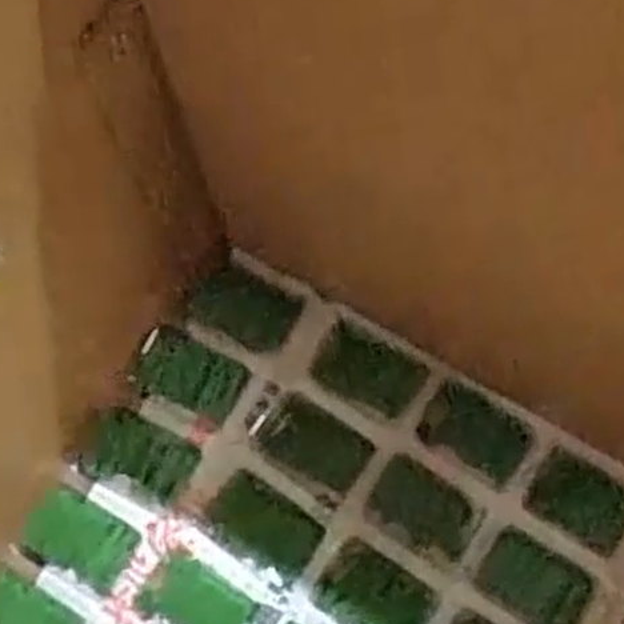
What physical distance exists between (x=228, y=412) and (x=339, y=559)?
11.0 centimetres

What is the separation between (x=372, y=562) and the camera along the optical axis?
0.594 m

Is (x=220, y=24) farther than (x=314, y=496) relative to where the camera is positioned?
No

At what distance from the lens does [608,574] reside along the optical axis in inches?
23.52

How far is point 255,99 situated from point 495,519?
284mm

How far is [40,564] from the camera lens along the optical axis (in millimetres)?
602

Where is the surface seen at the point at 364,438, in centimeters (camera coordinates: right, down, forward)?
(3.2, 7.7, 61.3)

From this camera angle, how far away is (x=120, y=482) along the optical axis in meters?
0.607

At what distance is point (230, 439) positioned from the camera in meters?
0.613

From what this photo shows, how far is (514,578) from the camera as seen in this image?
59.6cm

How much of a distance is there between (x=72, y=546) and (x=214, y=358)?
13.9 cm

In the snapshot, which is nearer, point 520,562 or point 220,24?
point 220,24

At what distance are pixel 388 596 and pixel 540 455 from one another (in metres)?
0.125

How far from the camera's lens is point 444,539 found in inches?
23.62

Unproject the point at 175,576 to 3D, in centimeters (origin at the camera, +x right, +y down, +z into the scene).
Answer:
(-8.1, 15.6, 59.4)

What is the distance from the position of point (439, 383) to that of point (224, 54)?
0.237 meters

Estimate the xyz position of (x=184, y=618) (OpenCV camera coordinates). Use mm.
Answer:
(-74, 178, 588)

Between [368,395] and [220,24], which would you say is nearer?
[220,24]

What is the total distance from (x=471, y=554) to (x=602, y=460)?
98 millimetres

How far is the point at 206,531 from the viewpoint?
59.9 centimetres

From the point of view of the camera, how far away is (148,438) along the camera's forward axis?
612mm
